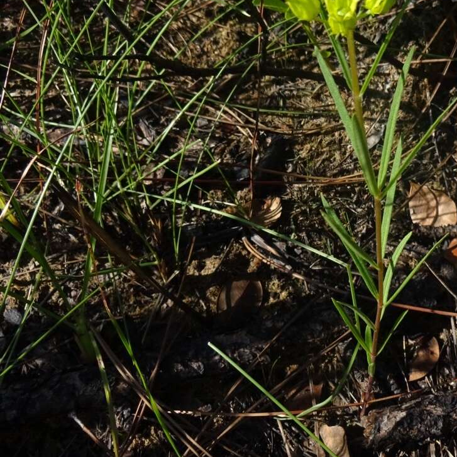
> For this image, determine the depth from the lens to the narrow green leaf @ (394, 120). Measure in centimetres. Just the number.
40.0
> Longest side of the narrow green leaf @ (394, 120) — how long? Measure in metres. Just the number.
0.067
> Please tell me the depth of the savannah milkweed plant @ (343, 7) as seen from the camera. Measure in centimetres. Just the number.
35.1
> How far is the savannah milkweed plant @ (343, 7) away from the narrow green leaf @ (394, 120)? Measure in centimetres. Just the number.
6.9
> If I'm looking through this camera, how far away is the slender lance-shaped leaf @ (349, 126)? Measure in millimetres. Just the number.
387
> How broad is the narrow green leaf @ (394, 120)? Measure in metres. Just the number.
0.004
